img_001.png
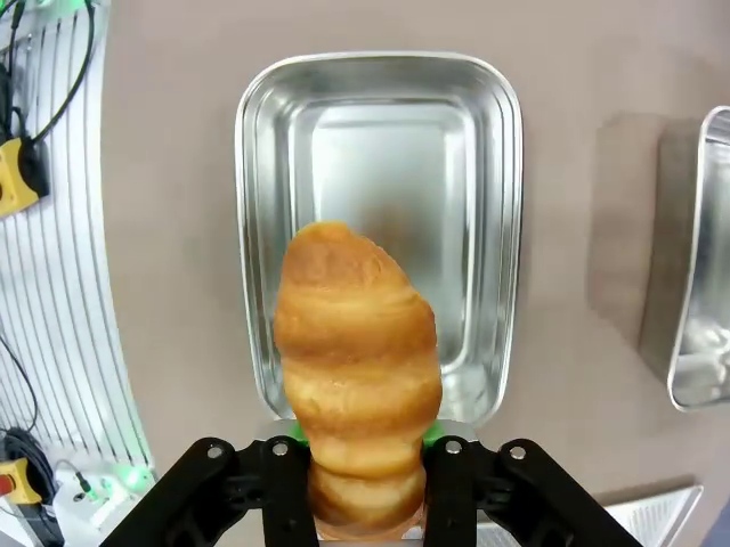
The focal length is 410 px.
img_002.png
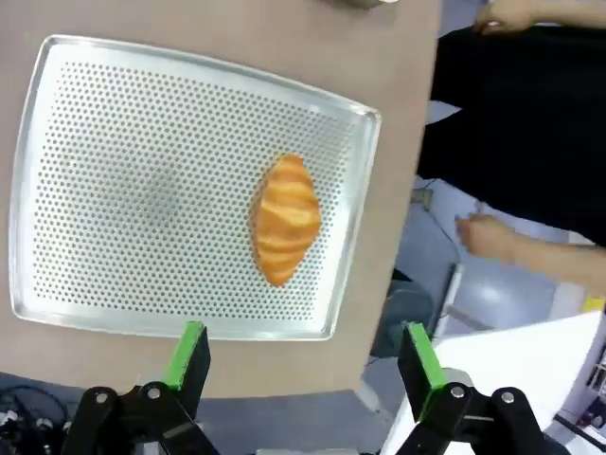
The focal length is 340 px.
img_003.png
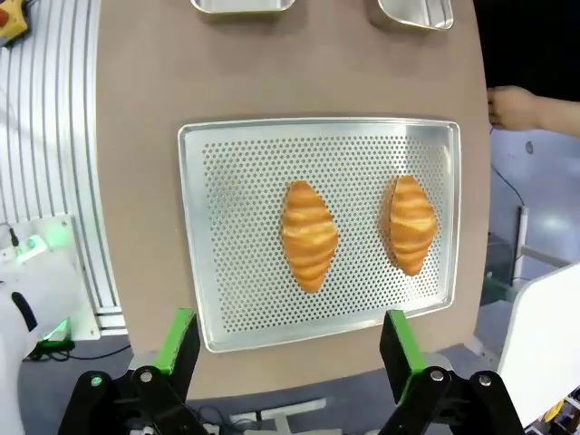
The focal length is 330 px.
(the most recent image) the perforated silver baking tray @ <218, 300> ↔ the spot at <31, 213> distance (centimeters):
40
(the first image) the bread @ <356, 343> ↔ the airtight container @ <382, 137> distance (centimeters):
15
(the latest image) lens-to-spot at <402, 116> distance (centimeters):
43
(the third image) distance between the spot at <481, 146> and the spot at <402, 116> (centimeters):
17
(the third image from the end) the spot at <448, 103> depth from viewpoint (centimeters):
20
